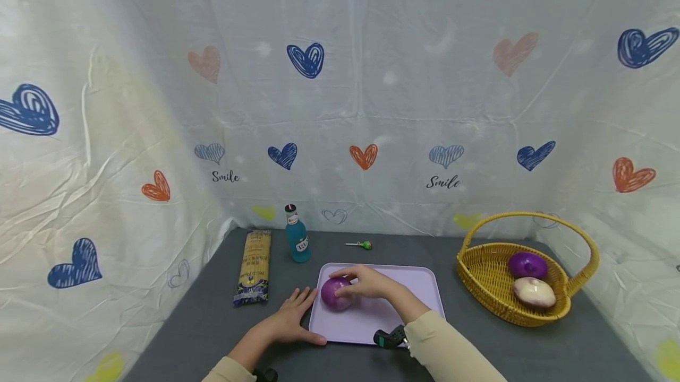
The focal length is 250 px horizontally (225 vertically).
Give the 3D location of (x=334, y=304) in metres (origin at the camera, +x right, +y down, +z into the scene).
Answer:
(-0.020, 0.294, 0.583)

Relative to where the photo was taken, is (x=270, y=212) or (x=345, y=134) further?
(x=270, y=212)

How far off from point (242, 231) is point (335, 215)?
34.0 cm

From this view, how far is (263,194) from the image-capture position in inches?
30.20

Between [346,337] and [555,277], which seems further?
[555,277]

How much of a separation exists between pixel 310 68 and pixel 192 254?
1.995 ft

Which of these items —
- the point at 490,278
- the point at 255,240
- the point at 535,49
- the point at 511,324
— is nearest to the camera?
the point at 535,49

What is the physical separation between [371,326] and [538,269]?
1.366 feet

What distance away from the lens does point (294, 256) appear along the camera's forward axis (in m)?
0.714

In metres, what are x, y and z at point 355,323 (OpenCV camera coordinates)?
(0.027, 0.332, 0.566)

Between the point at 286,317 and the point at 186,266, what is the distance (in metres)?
0.342

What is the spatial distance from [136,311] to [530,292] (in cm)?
83.9

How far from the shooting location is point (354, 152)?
2.083 feet

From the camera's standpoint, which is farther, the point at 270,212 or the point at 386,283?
the point at 270,212

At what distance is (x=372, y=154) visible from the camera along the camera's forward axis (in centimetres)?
64.0

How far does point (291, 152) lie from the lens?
657 mm

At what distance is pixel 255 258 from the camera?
70.5cm

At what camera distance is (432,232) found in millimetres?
786

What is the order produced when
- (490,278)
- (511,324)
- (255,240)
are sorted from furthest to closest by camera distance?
(255,240)
(490,278)
(511,324)

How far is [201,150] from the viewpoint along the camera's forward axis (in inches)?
26.92

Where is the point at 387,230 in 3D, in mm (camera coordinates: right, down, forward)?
(141, 141, 811)

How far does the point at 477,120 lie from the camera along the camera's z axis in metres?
0.563

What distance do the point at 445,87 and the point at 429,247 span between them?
48.7cm
